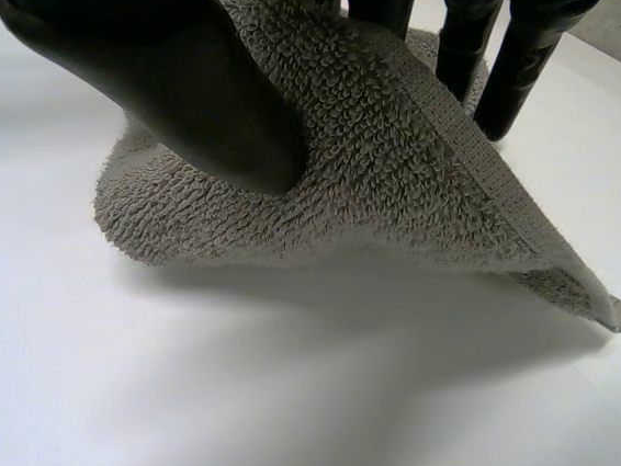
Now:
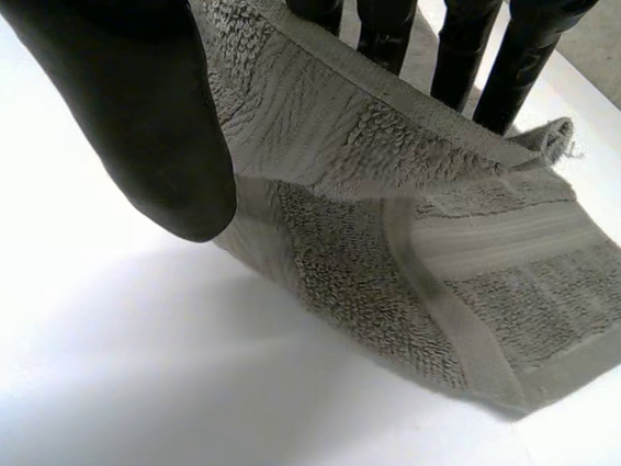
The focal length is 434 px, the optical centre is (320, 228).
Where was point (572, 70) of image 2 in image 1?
[583, 46]
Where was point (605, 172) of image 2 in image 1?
out of view
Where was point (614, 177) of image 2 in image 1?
out of view
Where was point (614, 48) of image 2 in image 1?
out of view
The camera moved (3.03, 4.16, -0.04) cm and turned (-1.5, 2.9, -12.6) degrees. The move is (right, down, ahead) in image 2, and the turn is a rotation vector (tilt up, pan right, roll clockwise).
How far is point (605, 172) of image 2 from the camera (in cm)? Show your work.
In image 1: out of view, so can't triangulate
Depth ≈ 43.9 cm
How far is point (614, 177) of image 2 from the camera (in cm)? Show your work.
In image 1: out of view, so can't triangulate
Depth ≈ 44.3 cm
